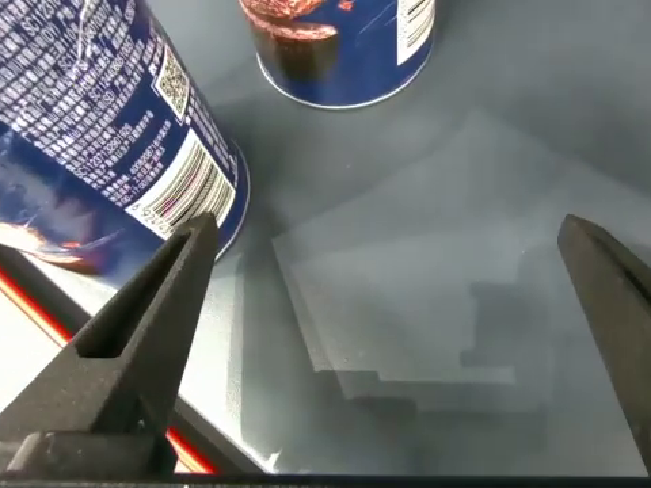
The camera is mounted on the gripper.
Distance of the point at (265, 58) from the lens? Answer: I'd estimate 15.6 centimetres.
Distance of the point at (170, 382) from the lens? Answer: I'd estimate 9.3 centimetres.
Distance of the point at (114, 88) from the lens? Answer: I'd estimate 9.2 centimetres.
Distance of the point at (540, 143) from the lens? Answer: I'd estimate 15.2 centimetres.
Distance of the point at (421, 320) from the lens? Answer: I'd estimate 13.2 centimetres.
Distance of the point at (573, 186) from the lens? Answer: I'd estimate 14.4 centimetres.
